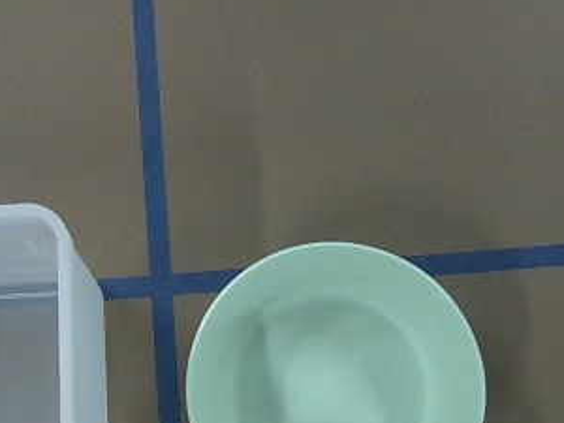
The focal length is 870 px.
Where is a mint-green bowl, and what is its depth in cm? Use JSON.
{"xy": [337, 391], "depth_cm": 39.2}
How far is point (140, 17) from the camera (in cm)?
41.5
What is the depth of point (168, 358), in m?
0.396
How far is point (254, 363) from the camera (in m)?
0.393
